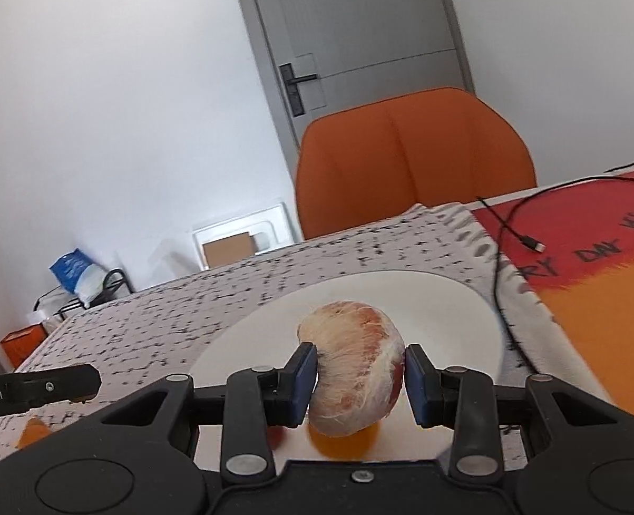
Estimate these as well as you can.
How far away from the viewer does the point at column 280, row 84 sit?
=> 1.57 m
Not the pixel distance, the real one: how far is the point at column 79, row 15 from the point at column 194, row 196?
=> 1.17 m
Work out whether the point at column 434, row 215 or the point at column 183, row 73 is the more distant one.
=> the point at column 183, row 73
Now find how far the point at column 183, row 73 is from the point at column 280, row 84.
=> 0.46 m
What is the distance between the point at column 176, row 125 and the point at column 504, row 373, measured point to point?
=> 1.77 m
